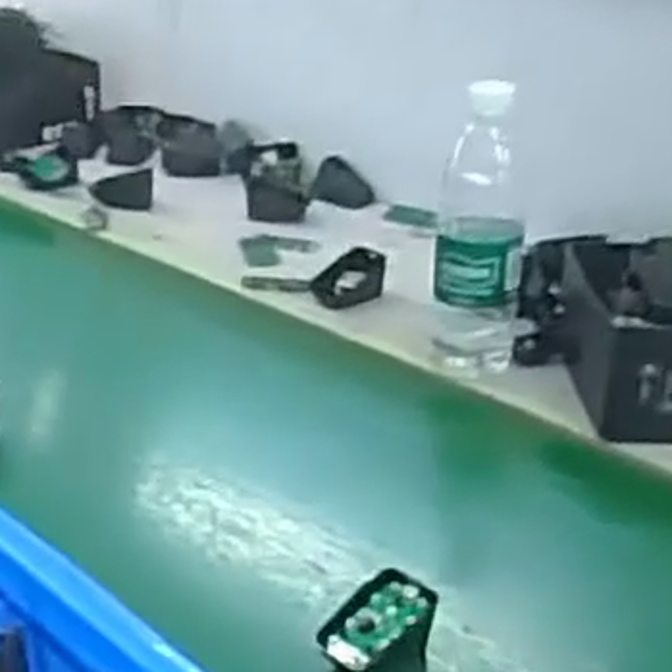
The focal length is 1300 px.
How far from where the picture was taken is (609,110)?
140.9 centimetres

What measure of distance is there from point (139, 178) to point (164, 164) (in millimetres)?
58

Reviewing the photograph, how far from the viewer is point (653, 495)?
1008 millimetres

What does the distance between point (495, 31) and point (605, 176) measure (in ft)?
0.674

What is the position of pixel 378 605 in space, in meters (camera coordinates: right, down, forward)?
(0.025, 0.156, 0.744)

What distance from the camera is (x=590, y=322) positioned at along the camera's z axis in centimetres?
101.8

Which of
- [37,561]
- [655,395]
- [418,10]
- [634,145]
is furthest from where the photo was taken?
[418,10]

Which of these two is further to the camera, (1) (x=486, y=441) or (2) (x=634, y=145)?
(2) (x=634, y=145)

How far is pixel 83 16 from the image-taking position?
5.552 ft

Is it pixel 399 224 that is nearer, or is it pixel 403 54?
pixel 399 224

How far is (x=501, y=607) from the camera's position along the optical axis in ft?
3.912

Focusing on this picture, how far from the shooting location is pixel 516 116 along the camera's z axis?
4.877ft

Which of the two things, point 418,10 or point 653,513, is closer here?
point 653,513

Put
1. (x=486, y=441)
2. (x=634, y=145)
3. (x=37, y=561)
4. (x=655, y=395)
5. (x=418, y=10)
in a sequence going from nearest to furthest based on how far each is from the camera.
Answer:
(x=37, y=561)
(x=655, y=395)
(x=486, y=441)
(x=634, y=145)
(x=418, y=10)

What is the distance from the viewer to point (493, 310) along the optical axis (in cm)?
110.2

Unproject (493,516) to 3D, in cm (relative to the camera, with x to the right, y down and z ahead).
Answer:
(13.7, 15.8, 113.9)

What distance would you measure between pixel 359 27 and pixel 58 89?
0.420m

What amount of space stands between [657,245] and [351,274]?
277 millimetres

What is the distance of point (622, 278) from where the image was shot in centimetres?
104.8

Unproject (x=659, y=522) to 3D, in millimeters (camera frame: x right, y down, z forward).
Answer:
(250, 146, 1026)

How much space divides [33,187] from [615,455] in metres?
0.791

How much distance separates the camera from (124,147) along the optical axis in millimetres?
1581

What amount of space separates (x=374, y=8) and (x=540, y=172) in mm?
276
